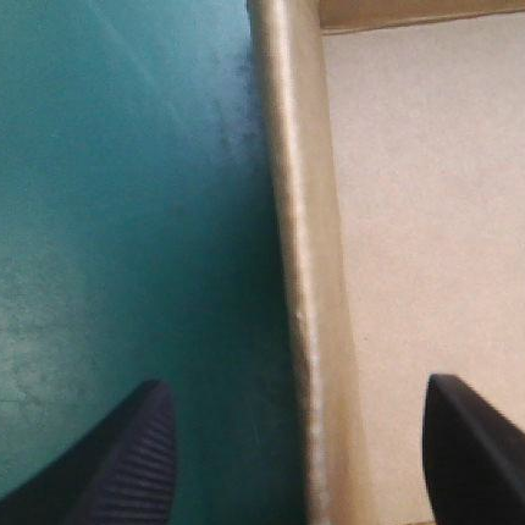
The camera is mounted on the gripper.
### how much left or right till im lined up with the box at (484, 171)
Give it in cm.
6.4 cm right

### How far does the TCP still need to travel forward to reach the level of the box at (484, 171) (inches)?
About 4.1 in

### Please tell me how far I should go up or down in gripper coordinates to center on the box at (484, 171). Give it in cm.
2.8 cm up

